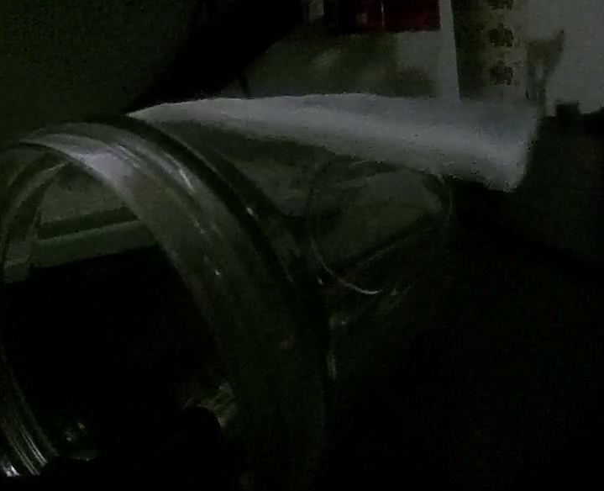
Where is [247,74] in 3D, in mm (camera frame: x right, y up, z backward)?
(-63, 183, -661)

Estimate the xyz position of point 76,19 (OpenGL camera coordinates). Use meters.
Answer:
(-0.244, 0.231, -0.598)

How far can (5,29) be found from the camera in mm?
580

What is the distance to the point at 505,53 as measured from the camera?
0.58 m

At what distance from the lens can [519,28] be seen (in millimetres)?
582

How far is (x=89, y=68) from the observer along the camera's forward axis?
2.019ft

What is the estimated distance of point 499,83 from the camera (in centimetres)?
59.5

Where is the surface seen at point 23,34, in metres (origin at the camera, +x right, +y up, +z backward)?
(-0.300, 0.217, -0.586)

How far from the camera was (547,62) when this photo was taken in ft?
2.55

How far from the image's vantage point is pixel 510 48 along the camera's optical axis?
58.4cm

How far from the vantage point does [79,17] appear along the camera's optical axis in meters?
0.60

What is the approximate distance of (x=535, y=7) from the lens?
752 millimetres
